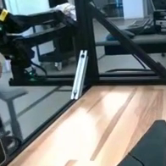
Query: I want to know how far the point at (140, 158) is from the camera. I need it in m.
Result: About 0.070 metres.
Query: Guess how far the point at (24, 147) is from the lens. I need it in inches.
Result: About 20.0 inches.
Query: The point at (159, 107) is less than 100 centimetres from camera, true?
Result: Yes.
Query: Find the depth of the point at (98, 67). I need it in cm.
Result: About 84.3 centimetres.
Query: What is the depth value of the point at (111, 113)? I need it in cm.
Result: About 57.7 centimetres.
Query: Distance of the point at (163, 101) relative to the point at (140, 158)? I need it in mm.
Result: About 550 millimetres.
